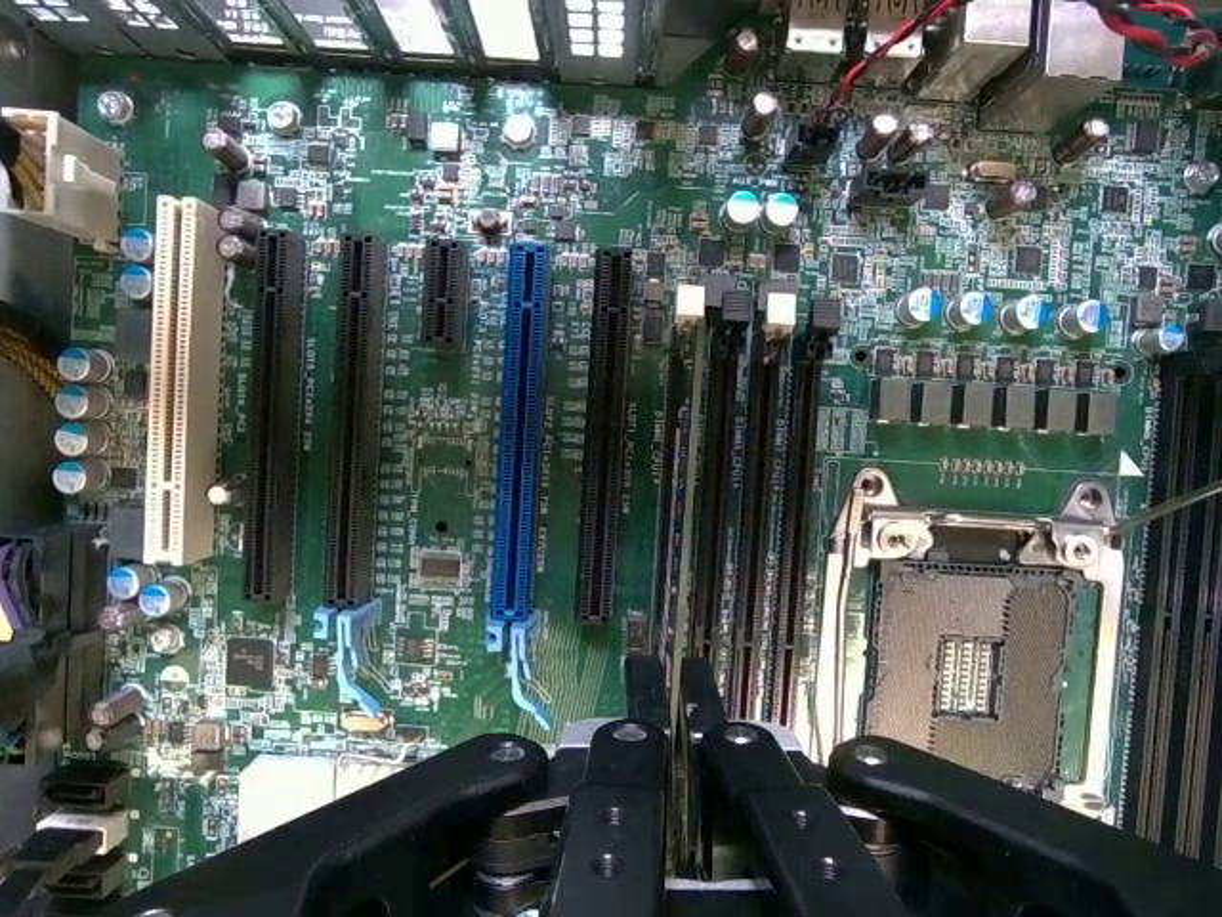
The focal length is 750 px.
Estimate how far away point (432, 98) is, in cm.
18.6
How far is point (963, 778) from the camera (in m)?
0.098
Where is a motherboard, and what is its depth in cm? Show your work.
Position in the image: (510, 386)
Opposite edges: (58, 473), (1150, 466)
Apparent size = √((1150 − 58)² + (473 − 466)²) = 1092 px
Real size ≈ 27.1 cm
Depth = focal length × real size ÷ apparent size = 750 × 27.1 ÷ 1092 = 18.6 cm
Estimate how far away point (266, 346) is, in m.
0.180
